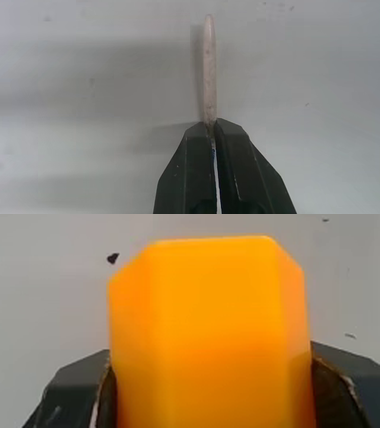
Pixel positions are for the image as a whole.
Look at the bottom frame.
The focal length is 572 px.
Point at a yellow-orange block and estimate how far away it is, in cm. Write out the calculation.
Pixel: (213, 342)
Endpoints: (111, 354), (309, 342)
Apparent size = √((309 - 111)² + (354 - 342)²) = 198 px
True size ≈ 3.0 cm
Distance from the camera = focal length × true size / apparent size = 572 × 3.0 / 198 = 8.7 cm
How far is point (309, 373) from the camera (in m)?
0.083
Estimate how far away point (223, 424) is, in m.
0.078
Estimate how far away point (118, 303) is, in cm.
9.2
